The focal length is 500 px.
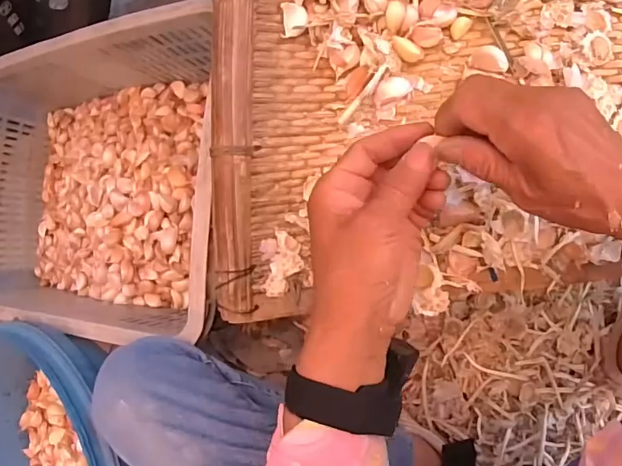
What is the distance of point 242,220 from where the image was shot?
39.0 cm

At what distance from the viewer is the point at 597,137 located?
217 mm

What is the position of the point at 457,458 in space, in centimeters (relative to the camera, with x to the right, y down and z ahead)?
(13.1, 20.8, 41.0)

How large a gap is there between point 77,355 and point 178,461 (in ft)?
0.622

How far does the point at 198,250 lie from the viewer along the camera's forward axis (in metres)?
0.459

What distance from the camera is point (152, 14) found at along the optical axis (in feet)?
1.670

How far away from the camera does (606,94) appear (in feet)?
1.080

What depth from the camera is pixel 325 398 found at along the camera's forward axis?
0.259 m

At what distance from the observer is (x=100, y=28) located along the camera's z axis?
20.98 inches

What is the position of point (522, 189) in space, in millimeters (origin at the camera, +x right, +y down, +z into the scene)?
(106, -24, 236)

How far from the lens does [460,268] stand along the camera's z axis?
37.4 centimetres

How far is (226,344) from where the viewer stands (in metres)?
0.770

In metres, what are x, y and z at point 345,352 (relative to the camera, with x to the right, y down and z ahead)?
(0.018, 0.063, 0.256)
